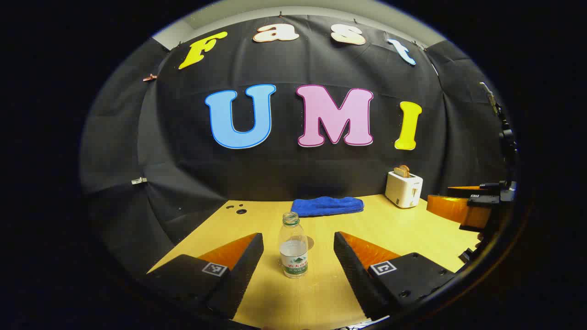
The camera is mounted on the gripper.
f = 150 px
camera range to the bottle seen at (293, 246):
0.243m
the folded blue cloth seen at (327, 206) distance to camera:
0.628m
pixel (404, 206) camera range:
0.539m
